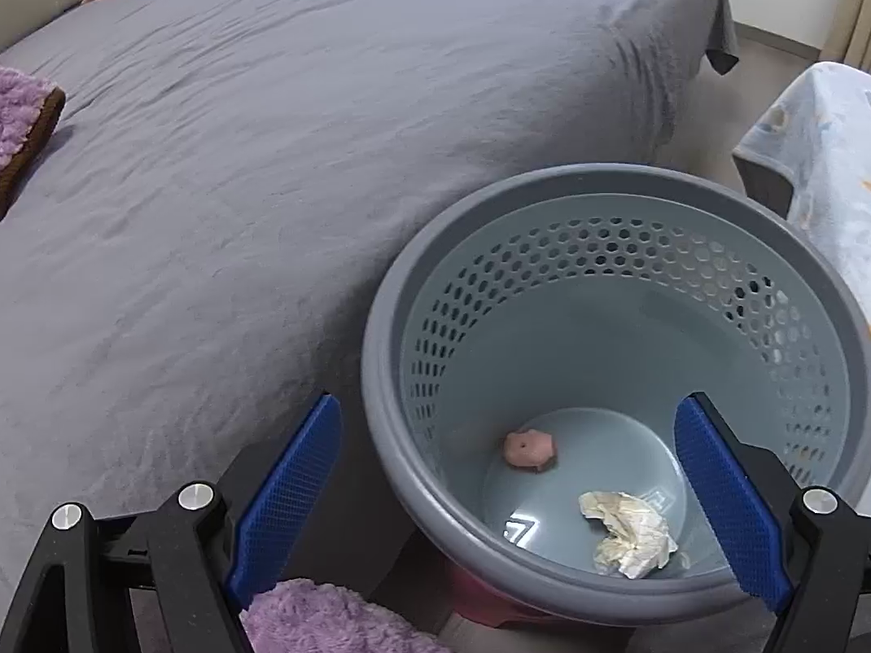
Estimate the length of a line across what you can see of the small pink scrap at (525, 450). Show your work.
Real span ≈ 4.9 cm
Edges: (502, 450), (557, 450)
Span in pixels = 557 − 502 = 55 px
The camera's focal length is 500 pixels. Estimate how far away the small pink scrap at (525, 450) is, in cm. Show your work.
Distance from the camera = focal length × real span / span in pixels = 500 × 4.9 / 55 = 44.5 cm
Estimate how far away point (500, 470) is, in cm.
43.2
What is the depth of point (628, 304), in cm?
38.1
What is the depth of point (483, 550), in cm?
15.8
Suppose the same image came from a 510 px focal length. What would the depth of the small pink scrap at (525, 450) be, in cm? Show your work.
Distance from the camera = focal length × real span / span in pixels = 510 × 4.9 / 55 = 45.4 cm
